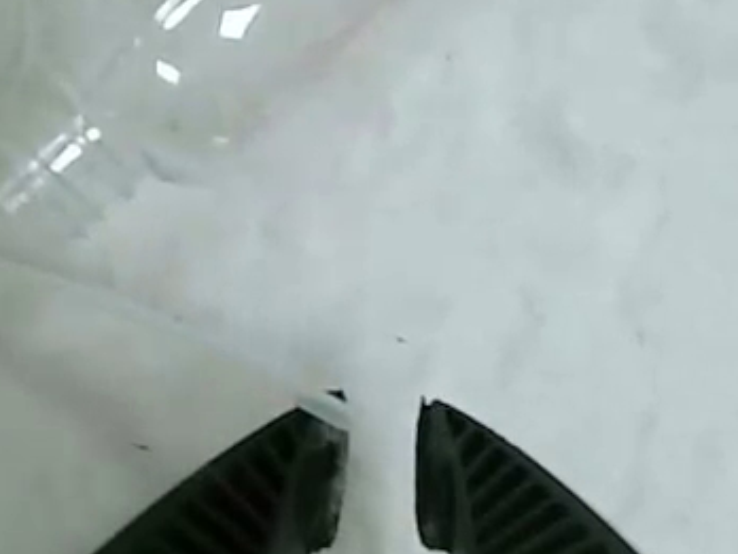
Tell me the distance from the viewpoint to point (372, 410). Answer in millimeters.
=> 150 mm.
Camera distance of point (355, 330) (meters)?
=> 0.151 m.
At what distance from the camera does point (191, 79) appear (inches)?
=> 6.1 in.
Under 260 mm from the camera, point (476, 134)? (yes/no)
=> Yes.
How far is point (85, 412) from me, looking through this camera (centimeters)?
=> 14.7 cm.
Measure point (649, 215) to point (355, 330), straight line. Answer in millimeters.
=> 53 mm.
